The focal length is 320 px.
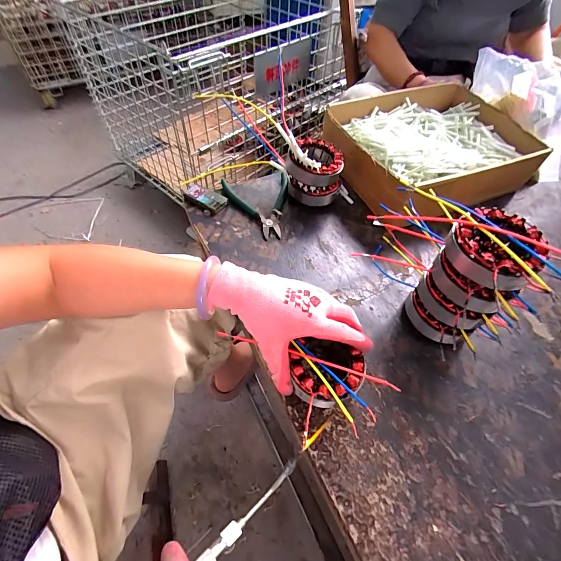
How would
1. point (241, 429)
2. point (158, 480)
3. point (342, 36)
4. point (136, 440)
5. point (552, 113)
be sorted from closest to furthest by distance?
point (136, 440), point (552, 113), point (158, 480), point (241, 429), point (342, 36)

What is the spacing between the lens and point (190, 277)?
0.334m

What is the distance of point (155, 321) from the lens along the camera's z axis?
36.9 centimetres

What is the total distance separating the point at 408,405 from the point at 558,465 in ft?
0.523

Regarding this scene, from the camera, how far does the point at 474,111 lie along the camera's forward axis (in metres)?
0.631

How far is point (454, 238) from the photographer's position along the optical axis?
328 millimetres

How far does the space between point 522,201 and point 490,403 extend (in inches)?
16.79

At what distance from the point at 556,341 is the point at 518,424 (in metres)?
0.143

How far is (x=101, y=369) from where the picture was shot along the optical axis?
35.2 centimetres

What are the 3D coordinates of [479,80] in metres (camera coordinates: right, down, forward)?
(0.369, -0.372, 0.602)

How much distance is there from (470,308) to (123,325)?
1.239 feet

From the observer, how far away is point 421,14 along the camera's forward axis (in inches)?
30.02

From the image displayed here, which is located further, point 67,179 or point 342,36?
point 67,179

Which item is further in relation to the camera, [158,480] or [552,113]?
[158,480]

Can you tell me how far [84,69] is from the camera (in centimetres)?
113.9

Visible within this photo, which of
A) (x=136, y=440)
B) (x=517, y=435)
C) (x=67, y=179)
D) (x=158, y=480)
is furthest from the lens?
(x=67, y=179)

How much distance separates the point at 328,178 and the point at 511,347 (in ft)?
1.104

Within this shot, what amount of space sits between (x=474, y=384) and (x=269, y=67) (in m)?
0.990

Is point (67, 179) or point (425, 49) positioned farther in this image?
point (67, 179)

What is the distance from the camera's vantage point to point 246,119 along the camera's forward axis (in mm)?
1127

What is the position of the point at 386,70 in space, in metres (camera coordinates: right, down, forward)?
(0.308, -0.607, 0.936)

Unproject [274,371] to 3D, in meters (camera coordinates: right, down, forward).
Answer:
(-0.006, 0.097, 0.345)

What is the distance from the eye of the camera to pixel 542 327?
437mm
